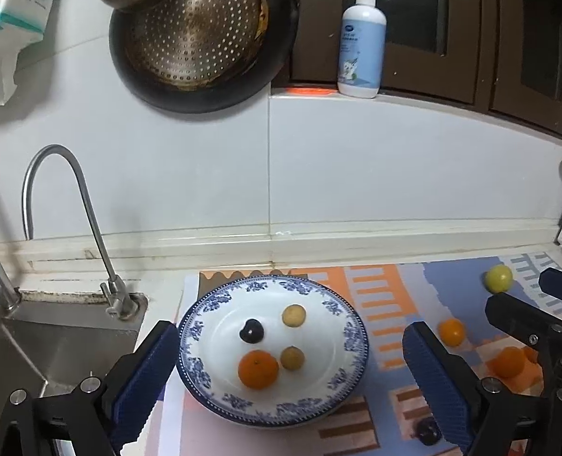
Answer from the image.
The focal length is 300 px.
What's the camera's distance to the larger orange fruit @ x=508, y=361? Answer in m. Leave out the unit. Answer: 0.238
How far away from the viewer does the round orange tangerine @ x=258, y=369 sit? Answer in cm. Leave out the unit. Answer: 25.6
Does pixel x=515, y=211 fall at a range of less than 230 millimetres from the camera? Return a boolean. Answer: False
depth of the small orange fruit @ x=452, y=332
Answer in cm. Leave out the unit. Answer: 29.4
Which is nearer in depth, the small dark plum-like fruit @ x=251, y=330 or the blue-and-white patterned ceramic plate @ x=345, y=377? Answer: blue-and-white patterned ceramic plate
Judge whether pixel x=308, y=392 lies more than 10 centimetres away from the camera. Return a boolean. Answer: True
